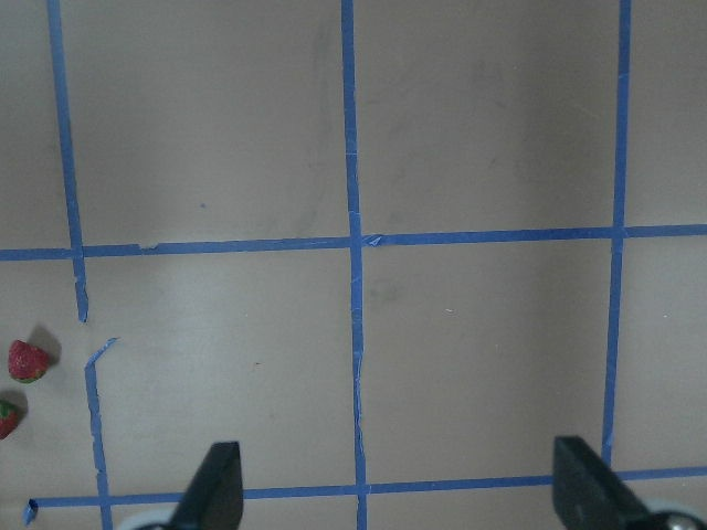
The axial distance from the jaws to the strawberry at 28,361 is 10 in.
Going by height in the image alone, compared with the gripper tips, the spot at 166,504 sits lower.
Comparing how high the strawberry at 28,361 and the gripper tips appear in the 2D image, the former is higher.
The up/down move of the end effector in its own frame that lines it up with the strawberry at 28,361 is 2 in down.
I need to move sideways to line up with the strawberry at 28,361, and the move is 11 in to the left.
